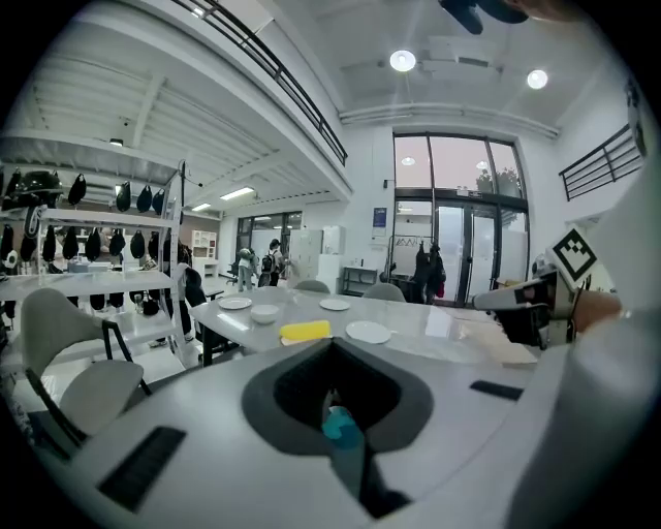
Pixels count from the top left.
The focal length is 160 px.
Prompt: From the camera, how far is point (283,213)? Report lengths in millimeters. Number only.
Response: 4607

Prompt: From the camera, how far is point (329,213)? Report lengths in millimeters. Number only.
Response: 3920

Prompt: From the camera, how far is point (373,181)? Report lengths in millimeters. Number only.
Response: 3462

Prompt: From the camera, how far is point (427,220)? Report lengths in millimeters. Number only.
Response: 3267

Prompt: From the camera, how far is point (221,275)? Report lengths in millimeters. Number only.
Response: 5047

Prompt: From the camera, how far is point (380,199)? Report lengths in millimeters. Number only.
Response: 3411

